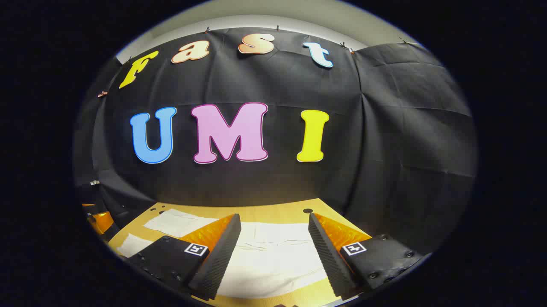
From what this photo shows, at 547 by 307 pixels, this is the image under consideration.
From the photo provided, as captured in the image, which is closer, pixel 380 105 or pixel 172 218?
pixel 172 218

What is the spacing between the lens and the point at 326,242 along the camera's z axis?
0.08m

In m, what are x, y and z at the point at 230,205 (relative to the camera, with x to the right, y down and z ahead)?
(-0.243, 0.302, 0.682)

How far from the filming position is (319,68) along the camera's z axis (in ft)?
1.97

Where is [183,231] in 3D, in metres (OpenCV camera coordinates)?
(-0.387, 0.364, 0.404)

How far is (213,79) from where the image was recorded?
1.572 feet

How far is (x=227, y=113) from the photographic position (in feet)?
1.80

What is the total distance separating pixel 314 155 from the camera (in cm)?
72.6

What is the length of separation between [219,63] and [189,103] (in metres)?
0.26

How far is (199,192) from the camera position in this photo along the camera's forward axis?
617 mm

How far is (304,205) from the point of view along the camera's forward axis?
2.505 ft

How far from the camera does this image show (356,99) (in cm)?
73.1

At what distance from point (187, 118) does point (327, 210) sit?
91.6 cm

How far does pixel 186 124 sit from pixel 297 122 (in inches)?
21.02

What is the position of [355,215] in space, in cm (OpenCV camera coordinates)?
(60.0, 49.4, 79.9)

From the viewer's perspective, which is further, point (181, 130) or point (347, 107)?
point (347, 107)

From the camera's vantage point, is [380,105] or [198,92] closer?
[198,92]

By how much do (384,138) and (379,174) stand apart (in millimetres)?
283

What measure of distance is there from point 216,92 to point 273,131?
33.9 centimetres

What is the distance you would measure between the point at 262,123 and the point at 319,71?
490 mm

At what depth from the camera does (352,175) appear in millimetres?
868
